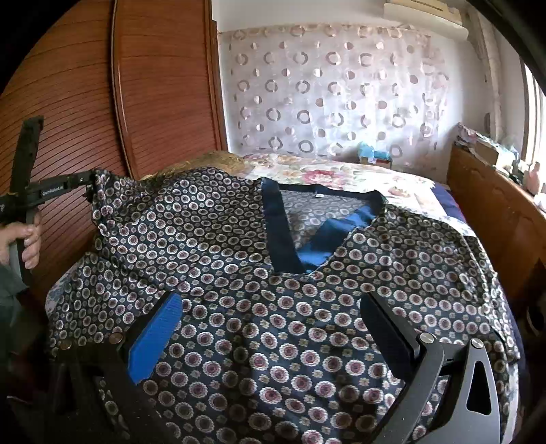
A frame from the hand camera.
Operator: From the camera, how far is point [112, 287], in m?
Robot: 0.217
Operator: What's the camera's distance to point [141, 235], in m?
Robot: 0.267
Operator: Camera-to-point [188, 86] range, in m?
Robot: 0.904
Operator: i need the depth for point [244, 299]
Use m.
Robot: 0.207
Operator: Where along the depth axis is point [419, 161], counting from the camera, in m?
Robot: 1.609
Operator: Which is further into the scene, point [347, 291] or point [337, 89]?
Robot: point [337, 89]
